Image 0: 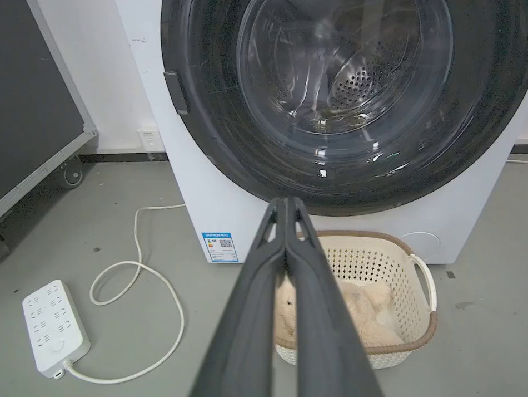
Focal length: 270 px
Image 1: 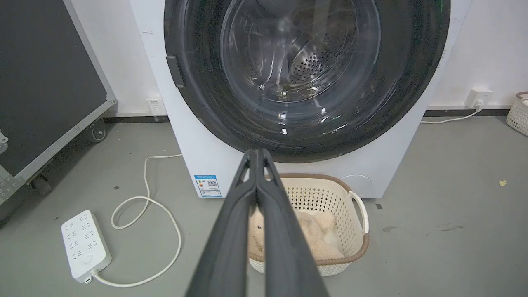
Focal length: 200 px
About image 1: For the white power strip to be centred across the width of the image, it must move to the right.
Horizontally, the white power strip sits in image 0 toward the left.
